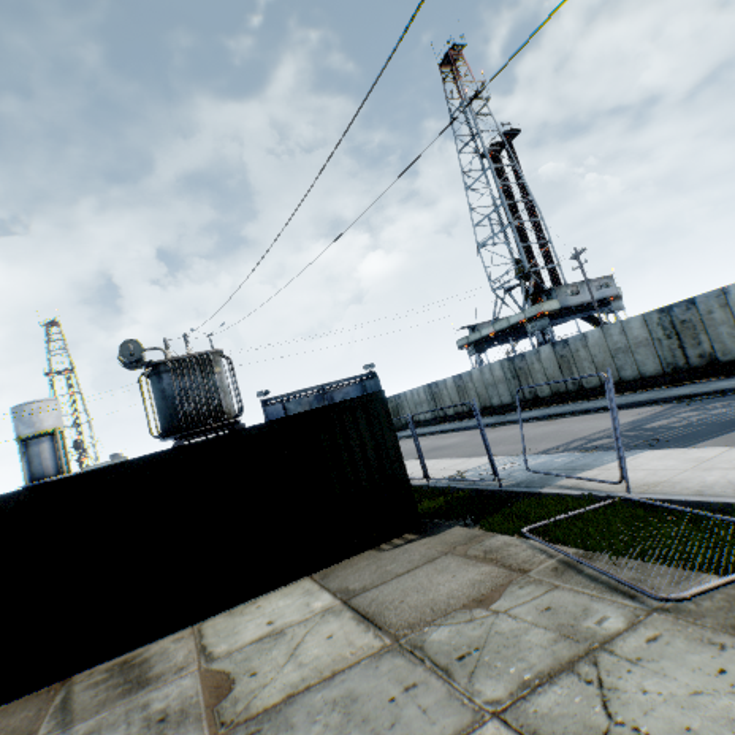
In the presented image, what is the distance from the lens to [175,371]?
18863 mm

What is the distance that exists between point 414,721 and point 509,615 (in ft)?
6.00

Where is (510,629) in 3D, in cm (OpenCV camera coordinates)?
(155, 278, 562)

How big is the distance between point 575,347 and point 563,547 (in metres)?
21.2

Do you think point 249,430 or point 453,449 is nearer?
point 249,430

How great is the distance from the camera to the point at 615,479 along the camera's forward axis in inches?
400

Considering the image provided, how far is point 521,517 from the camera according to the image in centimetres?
964

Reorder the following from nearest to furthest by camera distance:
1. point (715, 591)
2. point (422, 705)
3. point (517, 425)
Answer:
point (422, 705), point (715, 591), point (517, 425)

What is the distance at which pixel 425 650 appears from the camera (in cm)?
575

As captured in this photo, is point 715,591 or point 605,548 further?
point 605,548

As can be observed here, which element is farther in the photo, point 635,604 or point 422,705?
point 635,604

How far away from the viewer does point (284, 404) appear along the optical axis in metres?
44.7

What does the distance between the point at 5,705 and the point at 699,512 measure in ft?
34.2

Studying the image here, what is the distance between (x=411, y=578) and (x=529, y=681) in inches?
141

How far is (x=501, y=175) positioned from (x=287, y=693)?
177 feet

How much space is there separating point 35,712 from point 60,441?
166ft

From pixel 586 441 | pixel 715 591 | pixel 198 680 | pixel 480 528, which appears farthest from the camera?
pixel 586 441

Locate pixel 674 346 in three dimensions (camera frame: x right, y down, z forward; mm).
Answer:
(13338, -994, 21638)

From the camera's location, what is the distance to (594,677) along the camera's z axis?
14.5 ft

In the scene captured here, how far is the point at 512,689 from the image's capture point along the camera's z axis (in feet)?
15.1

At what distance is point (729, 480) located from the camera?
8.08m

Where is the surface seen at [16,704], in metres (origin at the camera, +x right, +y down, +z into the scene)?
(-5.12, 4.88, 7.95)

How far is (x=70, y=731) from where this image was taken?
650cm
